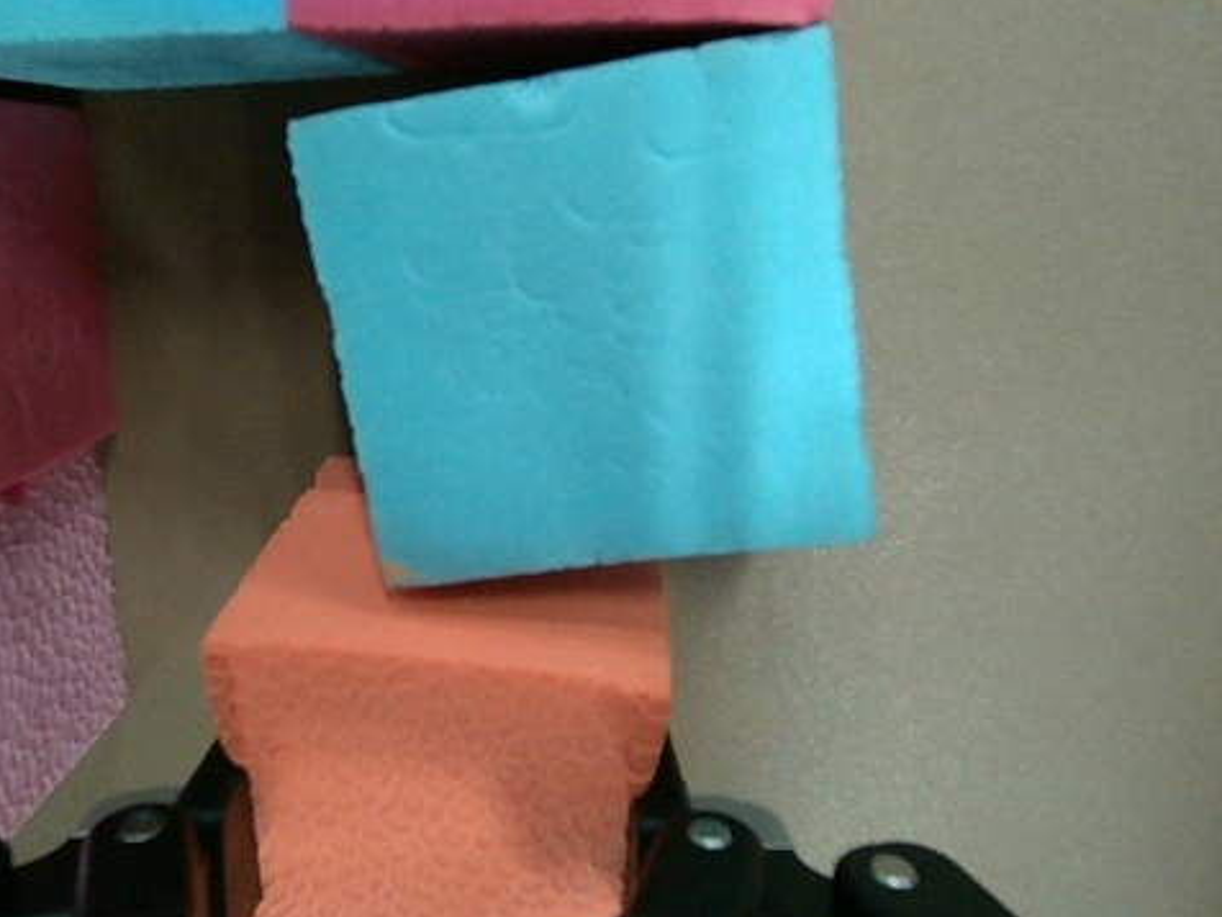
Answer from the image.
> Estimate depth: the orange block at (445, 748).
(1) 24 cm
(2) 13 cm
(2)
> From this vantage point, how far off is the light blue block at (584, 268)?
(1) 4 cm
(2) 3 cm
(3) 11 cm
(4) 7 cm
(3)
> What's the minimum gripper opening that fits around the light blue block at (584, 268)?
(1) 6 cm
(2) 11 cm
(1)
> Distance of the orange block at (445, 748) relative to the light blue block at (584, 268)?
(1) 10 cm
(2) 15 cm
(3) 6 cm
(4) 4 cm
(3)
